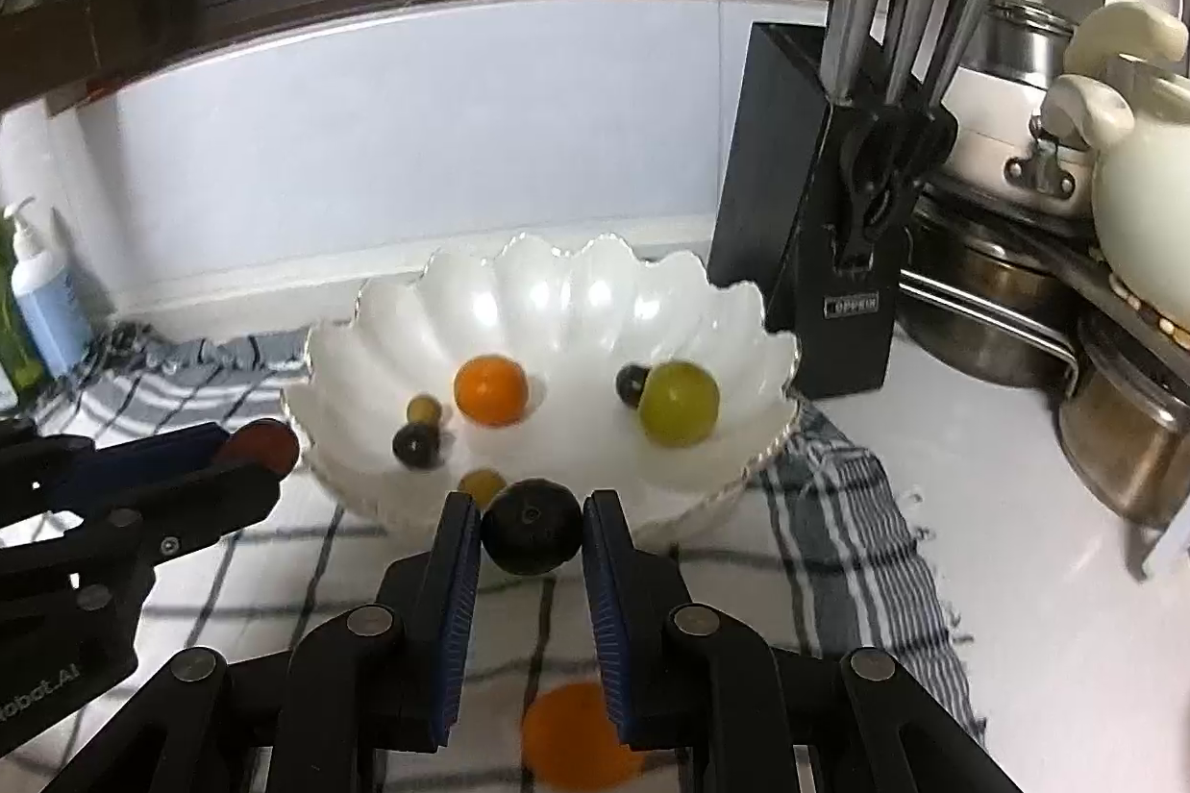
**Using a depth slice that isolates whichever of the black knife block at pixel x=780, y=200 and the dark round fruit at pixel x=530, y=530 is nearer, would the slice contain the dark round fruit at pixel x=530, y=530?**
Yes.

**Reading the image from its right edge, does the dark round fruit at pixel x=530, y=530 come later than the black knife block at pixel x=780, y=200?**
Yes.

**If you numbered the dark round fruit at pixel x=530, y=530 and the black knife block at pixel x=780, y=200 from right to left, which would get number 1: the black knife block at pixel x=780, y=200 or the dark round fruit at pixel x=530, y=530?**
The black knife block.

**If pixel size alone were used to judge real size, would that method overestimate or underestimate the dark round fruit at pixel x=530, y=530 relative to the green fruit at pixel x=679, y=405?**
Overestimate.

